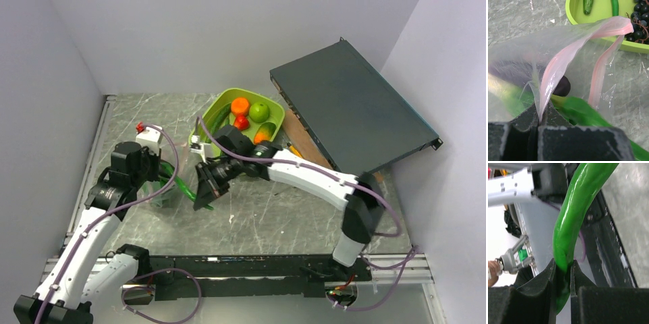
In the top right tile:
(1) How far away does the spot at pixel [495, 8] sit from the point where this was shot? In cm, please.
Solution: Its depth is about 37.8cm.
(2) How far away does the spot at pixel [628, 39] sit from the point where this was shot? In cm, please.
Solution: Its depth is about 35.4cm.
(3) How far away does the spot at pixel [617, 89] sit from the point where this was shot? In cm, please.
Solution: Its depth is about 34.9cm.
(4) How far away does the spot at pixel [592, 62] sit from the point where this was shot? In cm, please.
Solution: Its depth is about 35.8cm.
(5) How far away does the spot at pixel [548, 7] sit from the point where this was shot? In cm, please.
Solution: Its depth is about 38.1cm.
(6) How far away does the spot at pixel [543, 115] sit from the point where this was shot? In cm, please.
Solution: Its depth is about 9.1cm.
